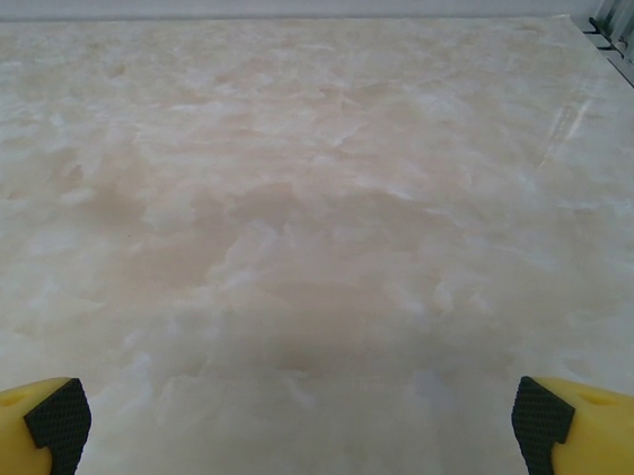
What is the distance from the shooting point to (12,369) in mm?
173

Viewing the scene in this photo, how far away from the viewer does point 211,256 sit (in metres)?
0.213

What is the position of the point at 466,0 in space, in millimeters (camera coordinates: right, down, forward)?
(138, -219, 410)

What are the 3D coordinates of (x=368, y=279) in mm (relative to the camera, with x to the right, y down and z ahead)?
(24, 19, 207)

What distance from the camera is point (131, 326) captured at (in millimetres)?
188

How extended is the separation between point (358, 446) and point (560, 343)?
0.318ft

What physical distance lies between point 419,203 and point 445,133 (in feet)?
0.219

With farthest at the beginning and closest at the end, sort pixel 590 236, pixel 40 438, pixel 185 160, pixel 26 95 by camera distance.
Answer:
pixel 26 95 → pixel 185 160 → pixel 590 236 → pixel 40 438

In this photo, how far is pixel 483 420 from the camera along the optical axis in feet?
0.550

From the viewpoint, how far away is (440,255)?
8.56 inches

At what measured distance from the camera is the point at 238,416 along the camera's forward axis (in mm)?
166

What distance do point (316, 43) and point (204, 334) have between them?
0.259 m

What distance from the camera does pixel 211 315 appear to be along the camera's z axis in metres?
0.193

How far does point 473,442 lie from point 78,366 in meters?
0.155

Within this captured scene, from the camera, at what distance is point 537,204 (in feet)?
0.792

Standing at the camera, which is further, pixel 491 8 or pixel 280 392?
pixel 491 8

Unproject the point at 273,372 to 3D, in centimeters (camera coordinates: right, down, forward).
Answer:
(-1.7, 5.4, 17.7)

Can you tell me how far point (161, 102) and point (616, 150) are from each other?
290 millimetres

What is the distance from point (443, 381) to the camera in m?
0.177

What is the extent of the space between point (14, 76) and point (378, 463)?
1.148 feet

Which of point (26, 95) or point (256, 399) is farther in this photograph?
point (26, 95)

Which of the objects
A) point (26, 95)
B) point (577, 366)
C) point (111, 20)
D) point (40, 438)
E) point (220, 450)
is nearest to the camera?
point (40, 438)

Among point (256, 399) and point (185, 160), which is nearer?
point (256, 399)
